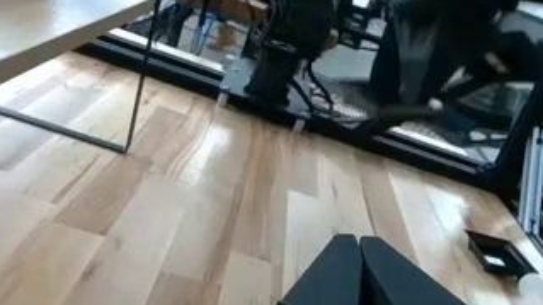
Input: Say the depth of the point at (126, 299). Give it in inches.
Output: about 14.1in
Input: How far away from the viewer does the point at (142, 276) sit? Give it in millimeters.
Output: about 383mm
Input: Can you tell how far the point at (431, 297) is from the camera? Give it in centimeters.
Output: about 7.6cm
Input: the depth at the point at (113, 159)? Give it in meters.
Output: about 0.523m
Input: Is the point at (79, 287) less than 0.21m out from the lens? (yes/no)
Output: no
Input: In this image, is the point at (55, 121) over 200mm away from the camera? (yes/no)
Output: yes
